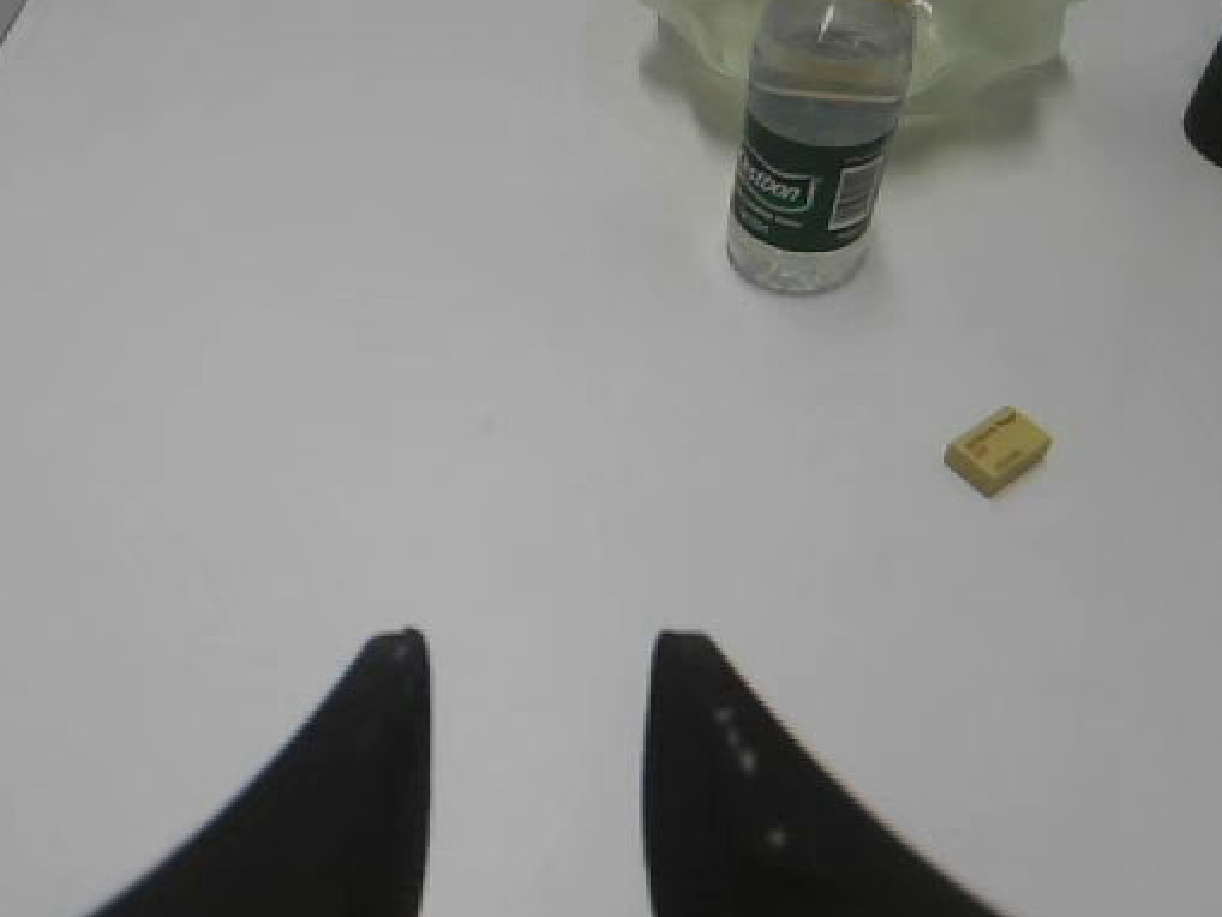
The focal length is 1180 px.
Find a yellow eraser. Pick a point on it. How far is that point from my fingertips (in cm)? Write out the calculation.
Where the fingertips would meet: at (531, 714), depth ≈ 12.0 cm
Yellow eraser: at (997, 450), depth ≈ 43.0 cm
Forward = object depth − fingertip depth = 43.0 − 12.0 = 31.0 cm
Right of the fingertips ≈ 17.5 cm
Down from the fingertips ≈ -1.5 cm
Distance = √(forward² + right² + down²) = √(31.0² + 17.5² + (-1.5)²) = 35.6 cm
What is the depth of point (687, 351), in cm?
48.0
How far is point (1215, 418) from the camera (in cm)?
45.2
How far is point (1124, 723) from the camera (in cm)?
37.0
